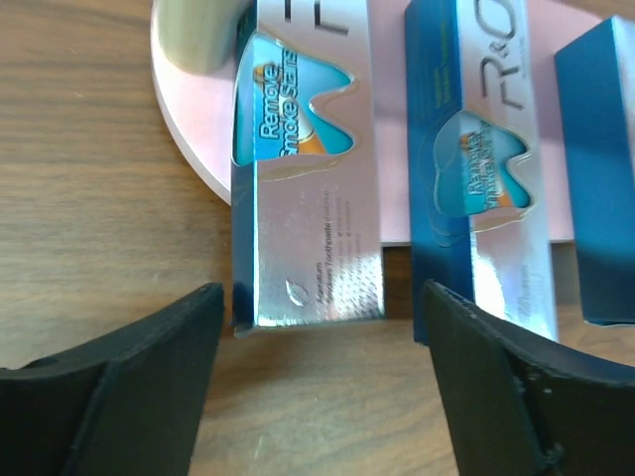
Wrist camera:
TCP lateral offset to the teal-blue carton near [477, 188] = Right 2.7 inches
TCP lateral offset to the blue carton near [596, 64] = Right 6.8 inches
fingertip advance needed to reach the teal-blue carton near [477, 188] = 1.8 inches
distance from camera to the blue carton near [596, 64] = 9.6 inches
